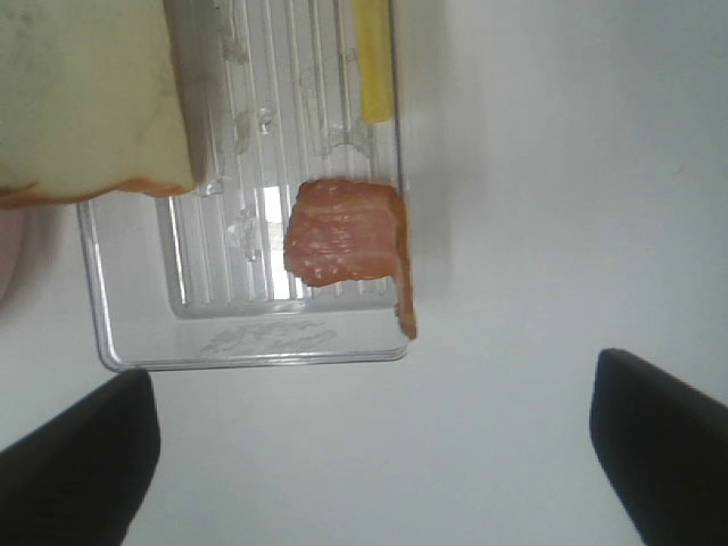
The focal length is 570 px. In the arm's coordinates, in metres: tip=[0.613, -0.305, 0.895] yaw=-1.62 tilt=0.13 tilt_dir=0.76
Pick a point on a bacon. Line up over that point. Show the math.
Bacon: pixel (347, 226)
Where the gripper would land: (385, 245)
Gap right in the image ≈ -0.018 m
Gap up in the image ≈ 0.003 m
Image right, in the arm's axes = (cos(yaw), sin(yaw)) = (cos(-1.62), sin(-1.62)) = (-0.049, -0.999)
Image up, in the arm's axes = (-sin(yaw), cos(yaw)) = (0.999, -0.049)
Move = gap right × image right + gap up × image up = -0.018 × (-0.049, -0.999) + 0.003 × (0.999, -0.049) = (0.004, 0.018) m
Goal = tip + move = (0.613, -0.305) + (0.004, 0.018) = (0.617, -0.287) m
Distance to move = √(0.004² + 0.018²) = 0.018 m
Lined up before moving (within 0.02 m)? 0.018 < 0.02, so yes
